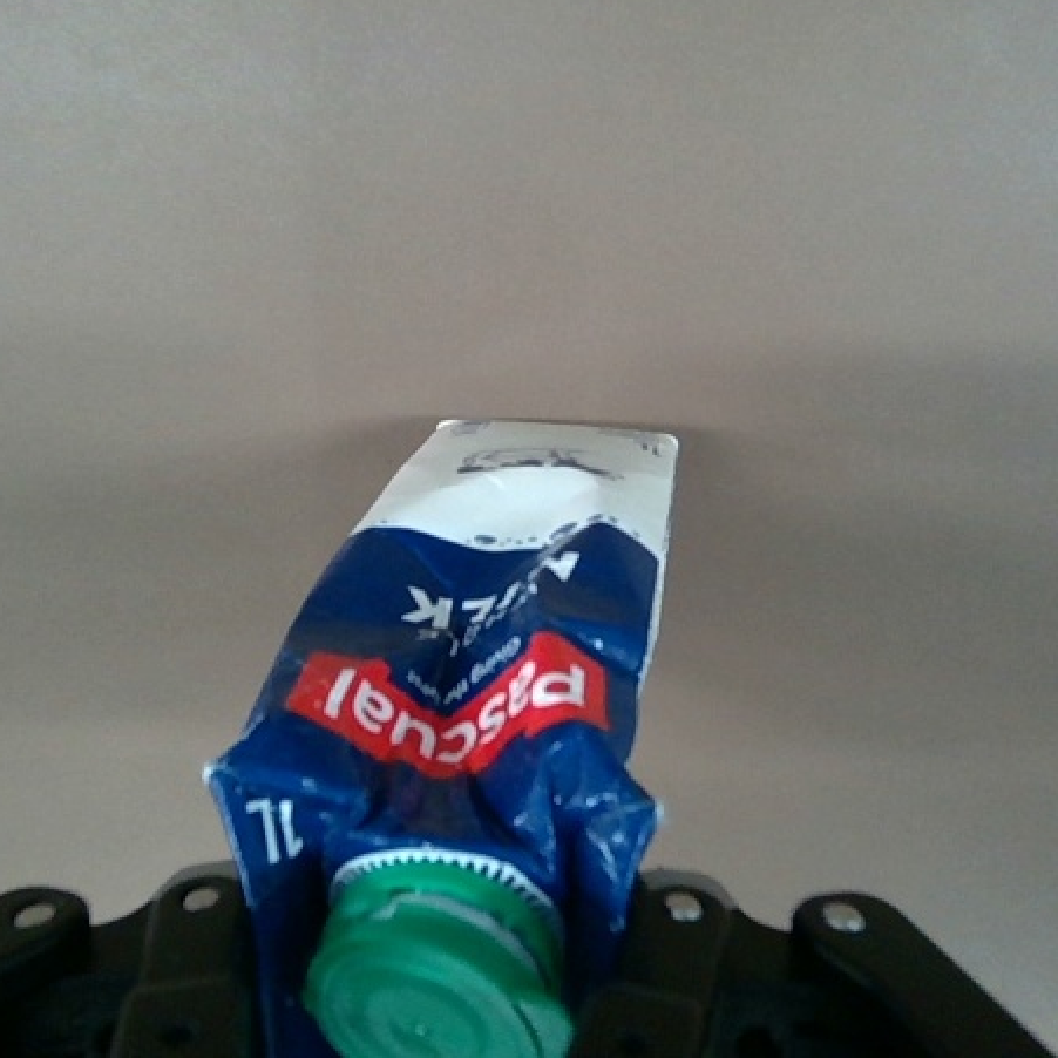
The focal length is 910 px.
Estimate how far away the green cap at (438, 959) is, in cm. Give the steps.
Actual span ≈ 2.8 cm
Edge pixels: (313, 959), (559, 959)
Span in the image = 559 − 313 = 246 px
Distance = focal length × actual span / span in the image = 910 × 2.8 / 246 = 10.4 cm
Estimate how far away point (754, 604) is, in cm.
33.3
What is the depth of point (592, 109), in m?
0.282
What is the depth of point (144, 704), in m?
0.360
